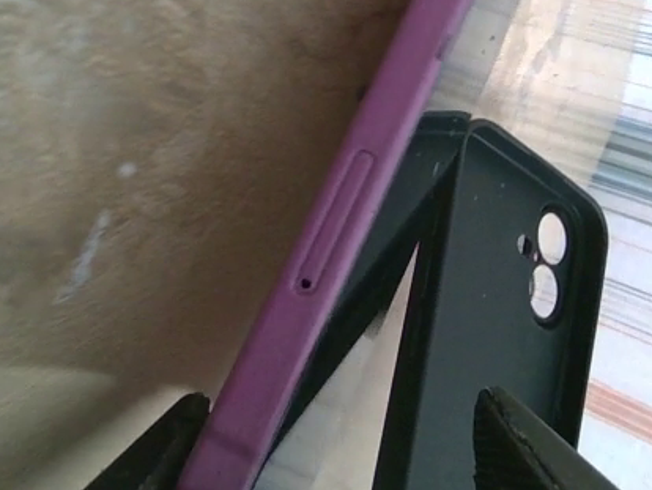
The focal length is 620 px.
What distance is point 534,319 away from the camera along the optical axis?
181mm

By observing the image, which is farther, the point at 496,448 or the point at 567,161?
the point at 567,161

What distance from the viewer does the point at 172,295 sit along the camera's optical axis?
0.095m

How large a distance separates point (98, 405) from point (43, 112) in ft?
0.150

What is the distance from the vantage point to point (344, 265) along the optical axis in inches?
3.29

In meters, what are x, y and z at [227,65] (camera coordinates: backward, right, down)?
(-0.085, -0.014, -0.025)

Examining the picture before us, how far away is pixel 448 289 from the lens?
0.151 meters

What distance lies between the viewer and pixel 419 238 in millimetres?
149

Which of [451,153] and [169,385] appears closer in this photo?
[169,385]

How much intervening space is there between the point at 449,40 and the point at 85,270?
6.1 centimetres

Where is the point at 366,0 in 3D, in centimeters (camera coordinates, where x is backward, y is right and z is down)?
(-11.0, 0.7, -4.5)

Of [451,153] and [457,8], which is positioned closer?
[457,8]

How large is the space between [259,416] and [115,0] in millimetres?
53

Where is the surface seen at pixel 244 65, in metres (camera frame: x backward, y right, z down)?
(-0.088, -0.012, -0.026)

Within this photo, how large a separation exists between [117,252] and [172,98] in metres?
0.022

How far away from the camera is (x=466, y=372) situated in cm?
15.6

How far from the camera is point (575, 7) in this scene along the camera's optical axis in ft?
0.860

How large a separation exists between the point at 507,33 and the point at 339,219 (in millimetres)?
139

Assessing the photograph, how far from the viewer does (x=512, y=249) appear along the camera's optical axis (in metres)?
0.174

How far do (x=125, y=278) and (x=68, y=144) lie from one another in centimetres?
2.3

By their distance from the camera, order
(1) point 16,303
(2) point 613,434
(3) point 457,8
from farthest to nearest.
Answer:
(2) point 613,434 → (3) point 457,8 → (1) point 16,303

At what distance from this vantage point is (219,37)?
0.081 metres

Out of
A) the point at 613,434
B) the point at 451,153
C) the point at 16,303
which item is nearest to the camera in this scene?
the point at 16,303
